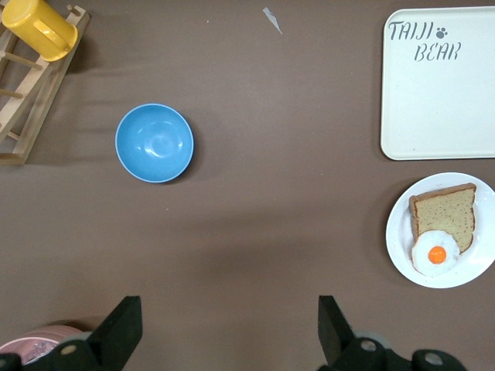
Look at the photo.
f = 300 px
the fried egg grip opening: 80 mm.
the plate at (478,256) depth from viewpoint: 562 mm.
